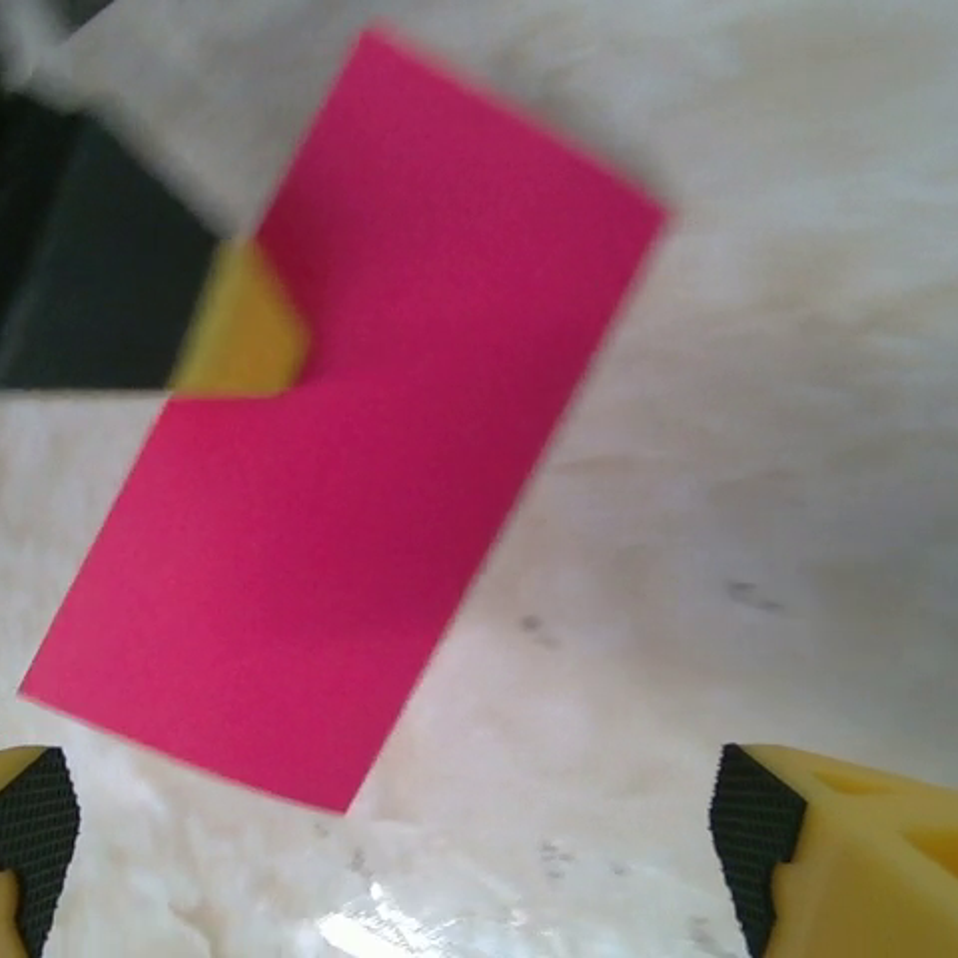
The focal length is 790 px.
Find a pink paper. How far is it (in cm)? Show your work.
Pixel: (292, 547)
Opposite edges: (180, 759), (517, 118)
Apparent span = √((517 − 180)² + (759 − 118)²) = 724 px
Real span ≈ 18.9 cm
Distance = focal length × real span / apparent span = 790 × 18.9 / 724 = 20.6 cm
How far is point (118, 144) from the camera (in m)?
0.15
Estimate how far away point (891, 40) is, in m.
0.20
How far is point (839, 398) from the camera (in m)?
0.18
